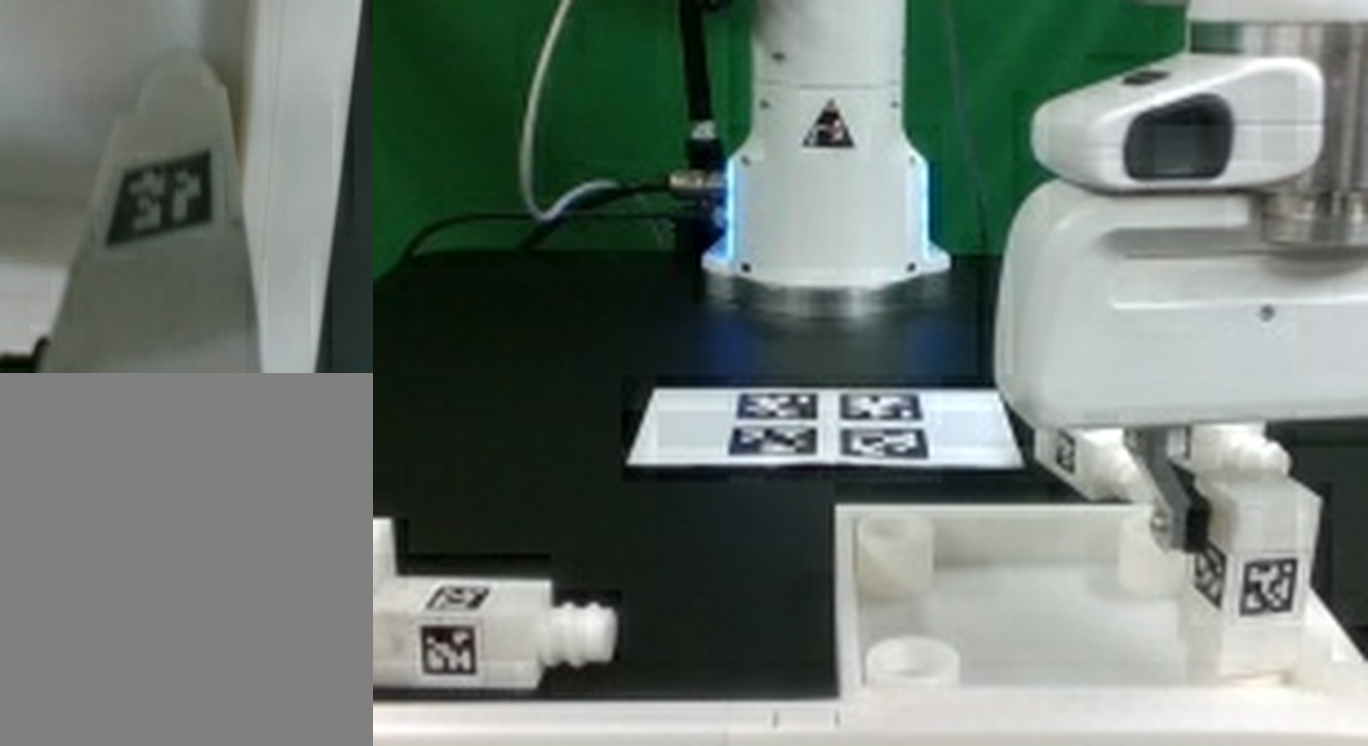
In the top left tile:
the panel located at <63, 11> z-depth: 0.14 m
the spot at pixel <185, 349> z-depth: 0.06 m
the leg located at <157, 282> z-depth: 0.07 m
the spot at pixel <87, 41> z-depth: 0.14 m
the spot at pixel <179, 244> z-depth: 0.08 m
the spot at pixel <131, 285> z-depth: 0.07 m
